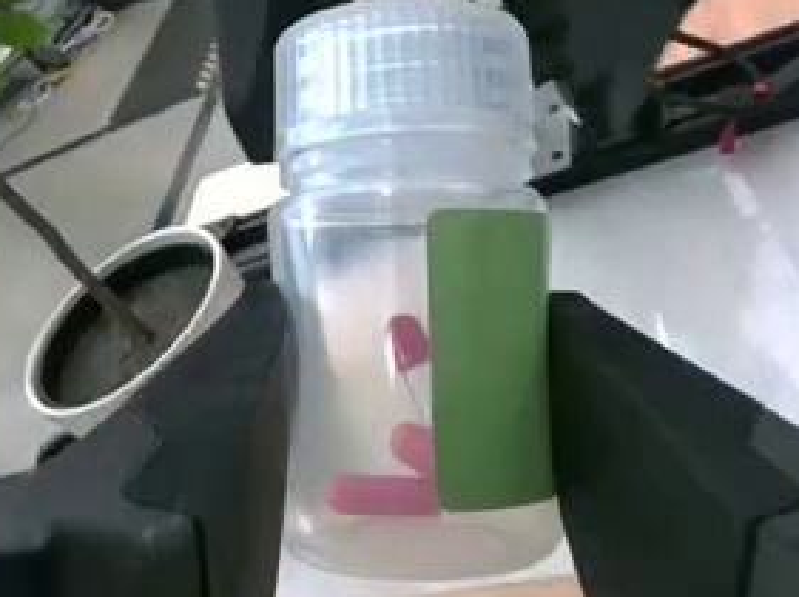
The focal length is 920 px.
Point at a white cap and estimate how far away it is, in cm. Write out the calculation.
Position in the image: (390, 63)
Endpoints: (277, 79), (530, 70)
Apparent size = sqrt((530 - 277)^2 + (79 - 70)^2) = 253 px
True size: about 3.1 cm
Distance from the camera = focal length * true size / apparent size = 920 * 3.1 / 253 = 11.3 cm
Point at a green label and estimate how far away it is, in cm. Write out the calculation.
Position in the image: (484, 245)
Endpoints: (486, 210), (493, 506)
Apparent size = sqrt((493 - 486)^2 + (506 - 210)^2) = 296 px
True size: about 3.1 cm
Distance from the camera = focal length * true size / apparent size = 920 * 3.1 / 296 = 9.6 cm
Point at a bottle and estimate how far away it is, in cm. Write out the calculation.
Position in the image: (410, 217)
Endpoints: (285, 295), (543, 282)
Apparent size = sqrt((543 - 285)^2 + (295 - 282)^2) = 258 px
True size: about 2.9 cm
Distance from the camera = focal length * true size / apparent size = 920 * 2.9 / 258 = 10.3 cm
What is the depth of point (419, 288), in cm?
10.0
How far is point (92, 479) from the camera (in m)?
0.063
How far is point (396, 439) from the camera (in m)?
0.098
